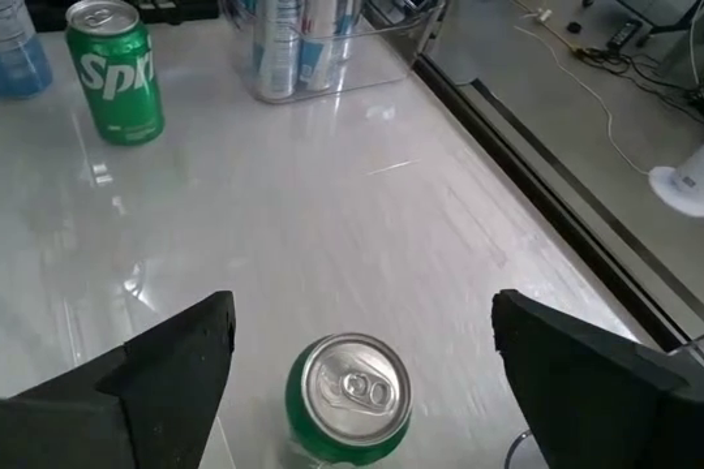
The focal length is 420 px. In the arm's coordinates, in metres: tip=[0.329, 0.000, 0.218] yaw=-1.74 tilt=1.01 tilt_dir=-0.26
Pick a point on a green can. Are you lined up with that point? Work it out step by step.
Green can: at (348, 399)
Spot straight below the gripper: (317, 415)
Offset right in the image ≈ 0.015 m
Offset up in the image ≈ 0.008 m
Image right, in the arm's axes = (cos(yaw), sin(yaw)) = (cos(-1.74), sin(-1.74)) = (-0.168, -0.986)
Image up, in the arm's axes = (-sin(yaw), cos(yaw)) = (0.986, -0.168)
Move = offset right × image right + offset up × image up = 0.015 × (-0.168, -0.986) + 0.008 × (0.986, -0.168) = (0.005, -0.016) m
New position = tip + move = (0.329, 0.000) + (0.005, -0.016) = (0.334, -0.016) m
Length of the move = √(0.005² + (-0.016)²) = 0.017 m
Lined up (within 0.02 m)? 0.017 < 0.02, so yes
